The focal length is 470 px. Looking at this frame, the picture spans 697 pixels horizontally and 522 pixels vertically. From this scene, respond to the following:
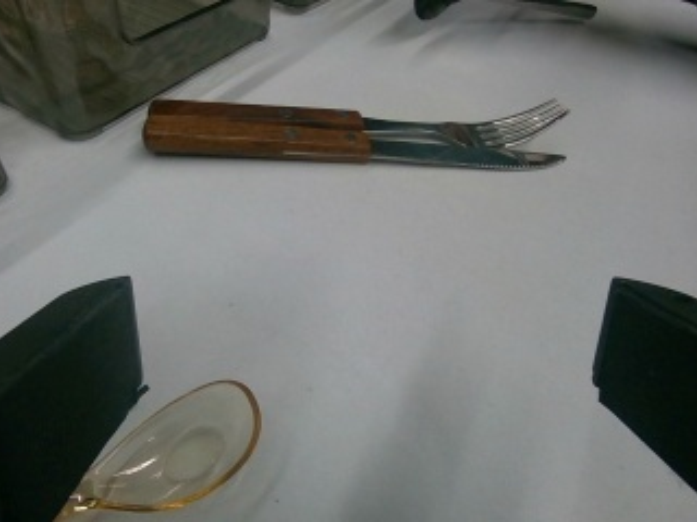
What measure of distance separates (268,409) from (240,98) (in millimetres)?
167

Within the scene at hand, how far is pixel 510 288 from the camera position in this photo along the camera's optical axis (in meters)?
0.187

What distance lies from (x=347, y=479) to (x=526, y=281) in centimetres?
10.7

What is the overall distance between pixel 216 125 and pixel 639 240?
196 mm

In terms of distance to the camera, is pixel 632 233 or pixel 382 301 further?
pixel 632 233

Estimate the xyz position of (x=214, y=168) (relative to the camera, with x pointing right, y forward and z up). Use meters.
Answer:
(-0.058, 0.202, 0.040)

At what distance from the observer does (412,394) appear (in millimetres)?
150

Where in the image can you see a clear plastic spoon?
[177, 451]

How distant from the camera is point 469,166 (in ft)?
0.762

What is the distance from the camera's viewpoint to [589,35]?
14.91 inches

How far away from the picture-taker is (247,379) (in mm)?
143

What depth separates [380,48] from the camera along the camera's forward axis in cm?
30.4

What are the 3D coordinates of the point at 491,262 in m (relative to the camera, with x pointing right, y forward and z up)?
(0.057, 0.195, 0.000)

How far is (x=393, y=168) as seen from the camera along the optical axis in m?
0.224

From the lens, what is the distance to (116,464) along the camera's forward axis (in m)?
0.120

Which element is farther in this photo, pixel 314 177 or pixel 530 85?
pixel 530 85
